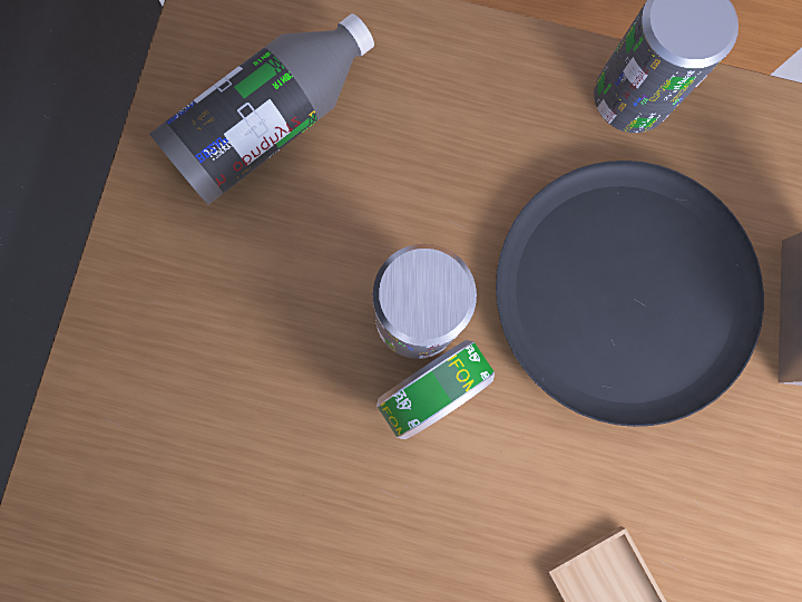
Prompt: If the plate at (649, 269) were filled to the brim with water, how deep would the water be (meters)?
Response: roughly 0.012 m

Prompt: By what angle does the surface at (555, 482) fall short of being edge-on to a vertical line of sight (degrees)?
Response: roughly 90°

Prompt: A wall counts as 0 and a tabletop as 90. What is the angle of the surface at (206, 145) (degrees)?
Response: roughly 69°

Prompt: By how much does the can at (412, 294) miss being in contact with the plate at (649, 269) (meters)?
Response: roughly 0.030 m

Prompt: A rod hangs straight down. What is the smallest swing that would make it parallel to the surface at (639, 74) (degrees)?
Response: roughly 0°

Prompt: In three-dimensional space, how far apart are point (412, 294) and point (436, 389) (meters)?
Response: roughly 0.071 m

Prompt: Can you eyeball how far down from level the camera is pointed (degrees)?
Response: roughly 81°

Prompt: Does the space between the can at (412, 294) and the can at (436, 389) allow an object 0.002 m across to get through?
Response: yes

